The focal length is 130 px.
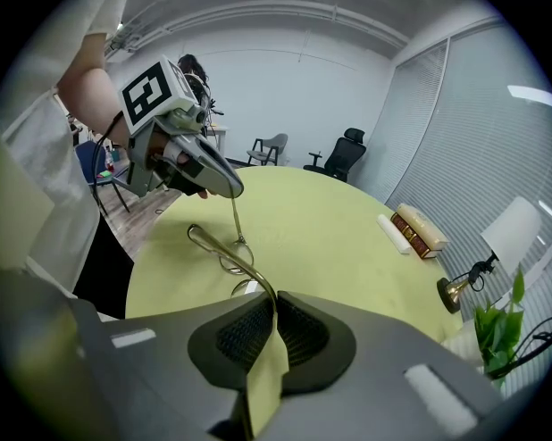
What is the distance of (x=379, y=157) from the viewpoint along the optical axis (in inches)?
51.07

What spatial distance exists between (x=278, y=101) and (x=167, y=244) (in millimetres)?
2564

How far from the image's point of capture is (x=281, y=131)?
2.069 meters

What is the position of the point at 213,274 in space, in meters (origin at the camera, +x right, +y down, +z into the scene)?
(-0.090, 0.078, 0.177)

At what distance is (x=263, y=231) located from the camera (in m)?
0.269

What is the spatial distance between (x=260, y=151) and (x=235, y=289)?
2.364 m

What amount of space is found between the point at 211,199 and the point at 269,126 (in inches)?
92.88

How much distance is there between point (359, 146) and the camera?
1.561 metres

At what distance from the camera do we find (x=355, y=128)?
1.545 m

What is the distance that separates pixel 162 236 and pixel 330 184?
668mm

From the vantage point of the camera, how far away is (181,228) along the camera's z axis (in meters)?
0.223

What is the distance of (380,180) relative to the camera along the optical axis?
3.878 feet

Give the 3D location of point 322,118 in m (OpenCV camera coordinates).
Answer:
(0.724, -1.613, 1.770)

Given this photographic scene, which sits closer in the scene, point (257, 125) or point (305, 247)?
point (305, 247)

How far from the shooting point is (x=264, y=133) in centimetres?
215.5

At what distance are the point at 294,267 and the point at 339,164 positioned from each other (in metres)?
2.051

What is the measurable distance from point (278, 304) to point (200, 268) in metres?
0.139

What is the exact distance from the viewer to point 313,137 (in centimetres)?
198.6

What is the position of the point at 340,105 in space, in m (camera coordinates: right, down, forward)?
(0.982, -1.746, 1.569)

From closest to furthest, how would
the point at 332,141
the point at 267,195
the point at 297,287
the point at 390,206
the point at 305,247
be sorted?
the point at 297,287 → the point at 305,247 → the point at 267,195 → the point at 390,206 → the point at 332,141

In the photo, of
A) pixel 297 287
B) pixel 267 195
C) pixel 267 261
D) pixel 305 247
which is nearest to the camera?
pixel 297 287

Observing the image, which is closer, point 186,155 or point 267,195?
point 186,155

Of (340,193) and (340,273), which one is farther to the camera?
(340,193)
